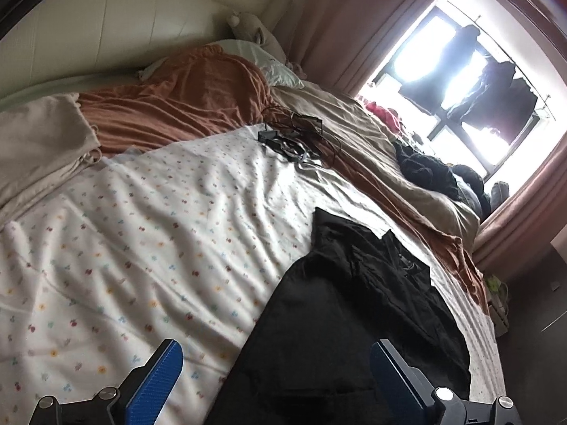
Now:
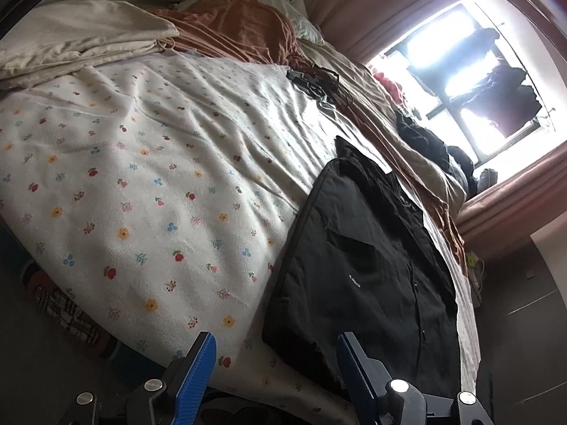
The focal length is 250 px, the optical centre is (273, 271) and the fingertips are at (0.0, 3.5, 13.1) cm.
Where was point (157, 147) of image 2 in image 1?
[64, 342]
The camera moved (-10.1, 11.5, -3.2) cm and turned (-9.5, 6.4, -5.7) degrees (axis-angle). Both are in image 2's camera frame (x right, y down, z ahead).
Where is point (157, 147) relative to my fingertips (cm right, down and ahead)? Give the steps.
Match in image 1: (64, 342)
Lens distortion: too large to triangulate
Depth by eye ≈ 16.1 cm
Right of the camera ≈ -9.1 cm
Down from the camera ≈ -9.6 cm
From the fingertips = (right, down, depth) − fingertips = (-9.1, -9.6, 16.1) − (0.0, 3.5, 13.1) = (-9.1, -13.1, 3.0) cm
Between the fingers? no
